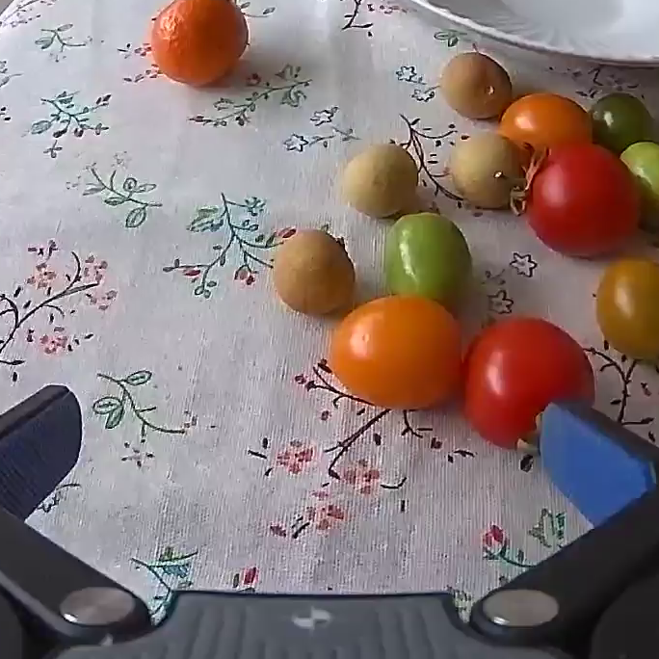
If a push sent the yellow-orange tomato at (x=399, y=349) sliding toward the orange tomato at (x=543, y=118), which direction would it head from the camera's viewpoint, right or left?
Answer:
Right
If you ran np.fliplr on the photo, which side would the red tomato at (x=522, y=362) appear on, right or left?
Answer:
Left
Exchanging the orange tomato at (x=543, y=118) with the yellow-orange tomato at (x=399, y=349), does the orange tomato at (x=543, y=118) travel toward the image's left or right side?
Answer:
Left
